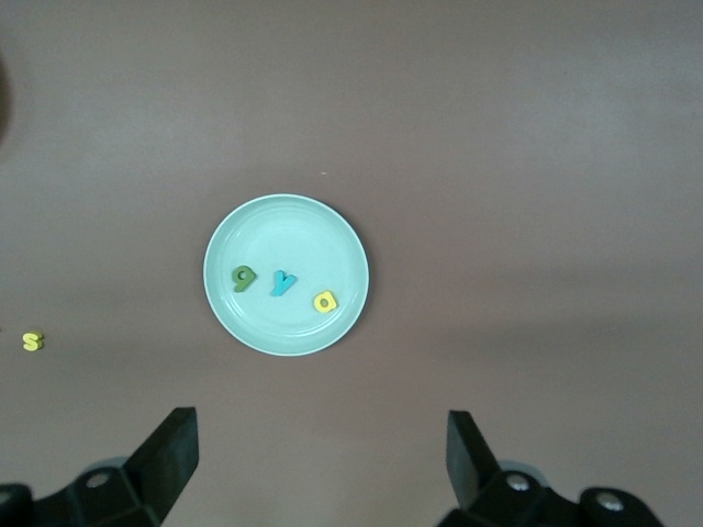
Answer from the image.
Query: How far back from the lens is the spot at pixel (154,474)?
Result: 117 millimetres
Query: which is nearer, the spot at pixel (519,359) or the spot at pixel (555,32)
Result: the spot at pixel (555,32)
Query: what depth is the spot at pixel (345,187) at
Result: 510 millimetres
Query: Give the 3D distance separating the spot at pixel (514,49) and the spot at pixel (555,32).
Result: 47 millimetres
